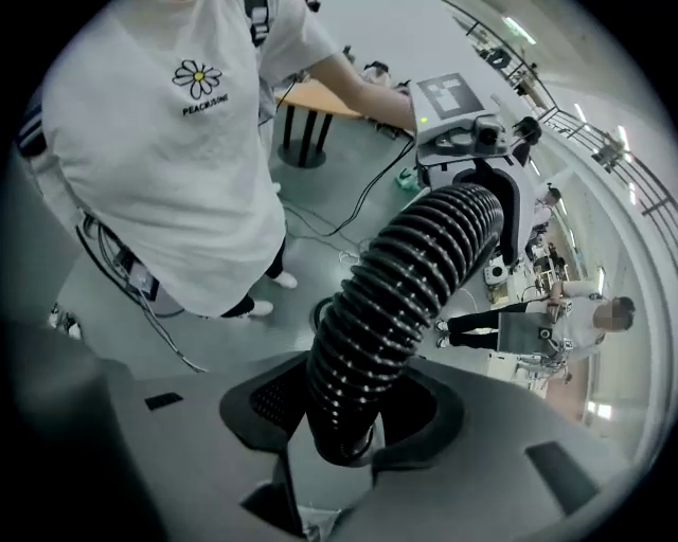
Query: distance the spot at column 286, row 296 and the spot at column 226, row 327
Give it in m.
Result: ~0.54 metres
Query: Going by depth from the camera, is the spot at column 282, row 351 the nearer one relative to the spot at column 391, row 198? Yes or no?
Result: Yes
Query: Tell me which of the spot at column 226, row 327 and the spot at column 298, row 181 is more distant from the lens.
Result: The spot at column 298, row 181
